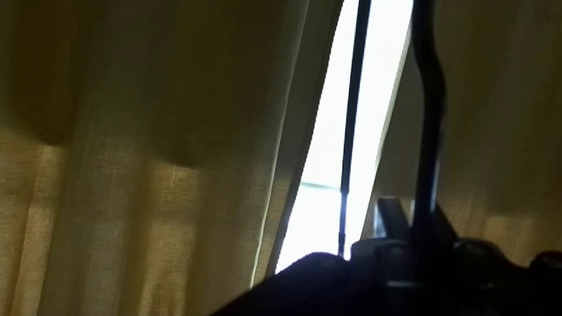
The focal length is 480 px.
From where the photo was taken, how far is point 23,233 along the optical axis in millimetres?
947

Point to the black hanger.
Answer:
(433,87)

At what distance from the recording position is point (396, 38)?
107.4 cm

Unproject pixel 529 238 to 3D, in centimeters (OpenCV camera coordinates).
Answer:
(69.3, 22.4, 128.6)

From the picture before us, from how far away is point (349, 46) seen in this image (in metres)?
1.066

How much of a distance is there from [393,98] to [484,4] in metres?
0.311

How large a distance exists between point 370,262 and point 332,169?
100.5cm

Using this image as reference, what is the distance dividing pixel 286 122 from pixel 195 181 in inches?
8.94

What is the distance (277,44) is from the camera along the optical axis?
0.953 metres

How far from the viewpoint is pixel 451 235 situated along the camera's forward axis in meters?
0.134

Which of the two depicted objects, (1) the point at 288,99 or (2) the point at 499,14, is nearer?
(1) the point at 288,99

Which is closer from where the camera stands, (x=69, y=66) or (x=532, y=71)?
(x=69, y=66)

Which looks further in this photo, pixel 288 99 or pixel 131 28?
pixel 288 99

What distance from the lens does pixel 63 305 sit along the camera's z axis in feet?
2.974

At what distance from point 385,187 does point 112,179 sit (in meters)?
0.591

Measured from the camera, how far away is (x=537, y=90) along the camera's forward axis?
1.216m

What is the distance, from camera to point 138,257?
965 millimetres

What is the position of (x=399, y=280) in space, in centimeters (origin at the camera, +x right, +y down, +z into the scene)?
(2.6, 2.7, 10.4)
